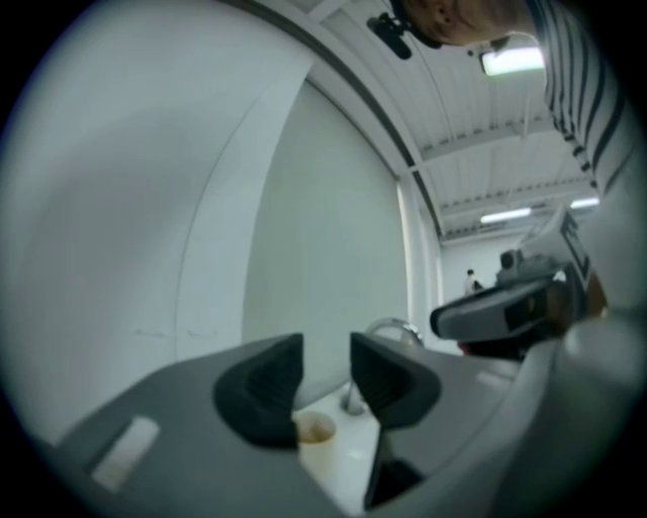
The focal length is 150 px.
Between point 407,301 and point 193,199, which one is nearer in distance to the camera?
point 193,199

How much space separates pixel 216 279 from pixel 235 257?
4.2 centimetres

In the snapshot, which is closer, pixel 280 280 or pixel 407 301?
pixel 280 280

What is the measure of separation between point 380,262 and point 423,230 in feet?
6.115

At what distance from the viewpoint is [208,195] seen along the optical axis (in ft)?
0.617

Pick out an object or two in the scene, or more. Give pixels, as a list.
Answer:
- cup [316,432]

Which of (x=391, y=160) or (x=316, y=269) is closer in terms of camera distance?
(x=316, y=269)

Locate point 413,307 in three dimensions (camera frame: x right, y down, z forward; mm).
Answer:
(855, 466, 1315)

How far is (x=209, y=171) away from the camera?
0.189 meters

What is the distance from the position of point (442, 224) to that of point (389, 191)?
2383mm

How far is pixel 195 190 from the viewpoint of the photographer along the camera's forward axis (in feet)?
0.569

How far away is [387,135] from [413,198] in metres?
0.752

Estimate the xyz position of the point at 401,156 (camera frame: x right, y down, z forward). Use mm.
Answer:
(888, -1191, 1464)

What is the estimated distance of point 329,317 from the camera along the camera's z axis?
1.798ft

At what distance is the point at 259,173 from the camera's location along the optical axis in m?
0.253

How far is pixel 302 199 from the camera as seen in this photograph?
54.2cm

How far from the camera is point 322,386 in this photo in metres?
0.465

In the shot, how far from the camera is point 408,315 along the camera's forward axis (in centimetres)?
132.1
